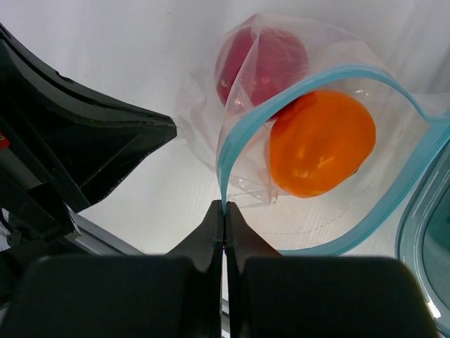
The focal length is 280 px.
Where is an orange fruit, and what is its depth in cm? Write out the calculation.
Pixel: (324, 133)
Edge pixels: (271, 173), (365, 108)
Size in pixels = sqrt((365 - 271)^2 + (173 - 108)^2) = 114 px
Actual size ≈ 7.7 cm
Distance = focal length * actual size / size in pixels = 280 * 7.7 / 114 = 18.9 cm
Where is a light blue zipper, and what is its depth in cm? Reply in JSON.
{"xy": [242, 132], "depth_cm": 14.7}
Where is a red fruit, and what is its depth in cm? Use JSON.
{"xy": [278, 61], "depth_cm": 19.9}
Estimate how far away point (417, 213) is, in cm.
17.9
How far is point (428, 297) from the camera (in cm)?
18.7
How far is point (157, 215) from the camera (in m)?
0.358
